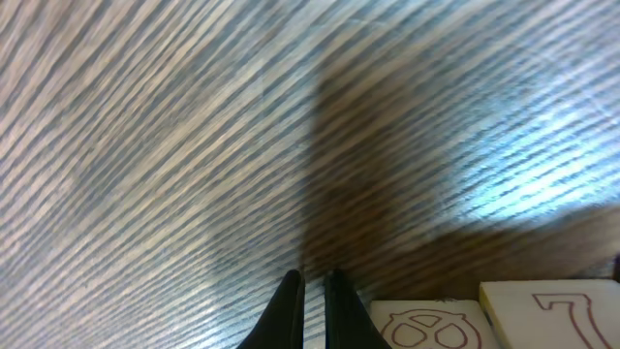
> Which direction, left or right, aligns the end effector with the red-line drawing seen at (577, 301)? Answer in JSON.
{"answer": "right"}
